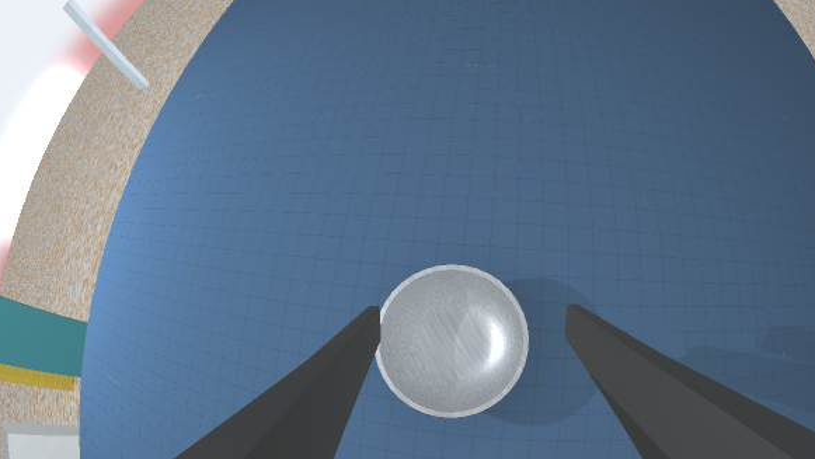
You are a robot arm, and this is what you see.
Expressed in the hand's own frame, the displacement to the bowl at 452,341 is 9 millimetres left, 37 millimetres down and 68 millimetres forward.
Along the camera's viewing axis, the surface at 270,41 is 359 millimetres out.
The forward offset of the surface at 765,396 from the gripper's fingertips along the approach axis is 21 millimetres.
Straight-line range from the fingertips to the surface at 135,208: 410 millimetres.
